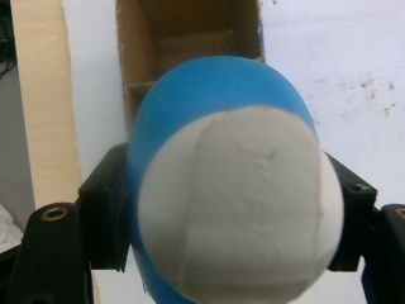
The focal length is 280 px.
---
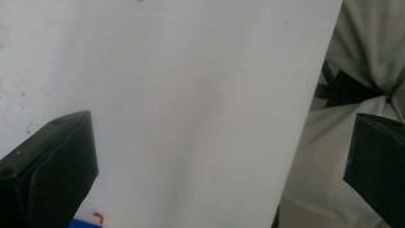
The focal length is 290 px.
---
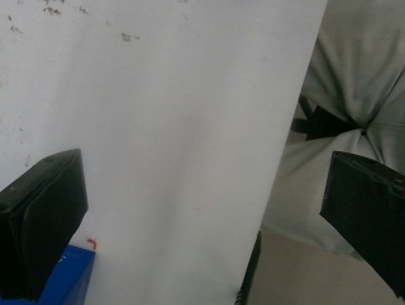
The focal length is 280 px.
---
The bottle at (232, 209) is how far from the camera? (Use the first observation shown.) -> The depth is 6.2 centimeters.
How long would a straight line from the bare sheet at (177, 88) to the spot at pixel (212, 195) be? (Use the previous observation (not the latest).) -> Roughly 9.6 centimeters.
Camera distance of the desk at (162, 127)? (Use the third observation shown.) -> About 24.4 centimeters.
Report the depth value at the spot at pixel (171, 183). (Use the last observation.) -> About 24.8 centimeters.
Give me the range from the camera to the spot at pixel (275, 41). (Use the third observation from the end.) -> Roughly 34.6 centimeters.
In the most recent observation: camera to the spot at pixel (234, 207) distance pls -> Looks like 25.6 centimeters.
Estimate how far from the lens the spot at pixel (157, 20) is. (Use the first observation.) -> I'd estimate 30.3 centimeters.
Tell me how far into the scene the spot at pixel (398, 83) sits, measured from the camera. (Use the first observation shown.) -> Around 34.0 centimeters.
